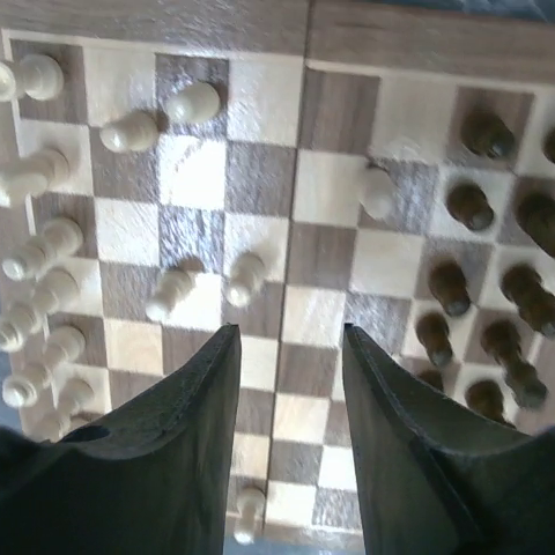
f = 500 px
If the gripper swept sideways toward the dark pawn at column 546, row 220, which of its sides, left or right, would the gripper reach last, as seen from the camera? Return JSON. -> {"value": "right"}
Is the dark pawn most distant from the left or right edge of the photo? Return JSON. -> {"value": "left"}
